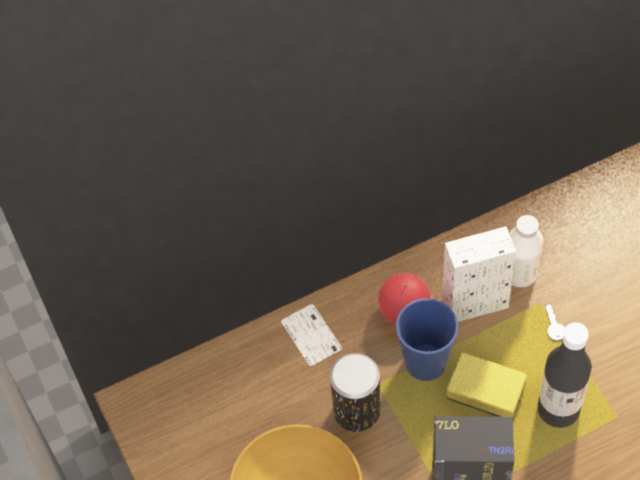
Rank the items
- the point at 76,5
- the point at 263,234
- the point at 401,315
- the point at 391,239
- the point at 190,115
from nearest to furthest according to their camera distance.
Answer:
the point at 76,5
the point at 401,315
the point at 190,115
the point at 263,234
the point at 391,239

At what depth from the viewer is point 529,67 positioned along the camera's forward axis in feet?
8.268

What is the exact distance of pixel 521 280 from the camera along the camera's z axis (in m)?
2.152

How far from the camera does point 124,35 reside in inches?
77.58

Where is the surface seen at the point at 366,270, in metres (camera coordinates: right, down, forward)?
(0.069, 0.045, 2.196)

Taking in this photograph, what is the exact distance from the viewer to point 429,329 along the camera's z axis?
2.093 meters

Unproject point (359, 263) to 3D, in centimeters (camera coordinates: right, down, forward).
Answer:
(7.4, 4.4, 280.2)

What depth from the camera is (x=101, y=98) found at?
2.053 m

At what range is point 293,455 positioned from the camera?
2.039m

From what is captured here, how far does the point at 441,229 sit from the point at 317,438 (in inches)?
35.57

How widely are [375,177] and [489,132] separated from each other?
8.99 inches

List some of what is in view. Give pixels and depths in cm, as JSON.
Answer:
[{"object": "card", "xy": [311, 335], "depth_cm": 214.5}]

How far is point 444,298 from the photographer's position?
2142mm

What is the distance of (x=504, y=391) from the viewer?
2.053 m

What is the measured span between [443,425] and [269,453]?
0.925ft

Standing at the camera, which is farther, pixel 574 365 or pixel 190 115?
pixel 190 115

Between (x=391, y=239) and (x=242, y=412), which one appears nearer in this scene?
(x=242, y=412)

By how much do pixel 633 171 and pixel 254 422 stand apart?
27.43 inches
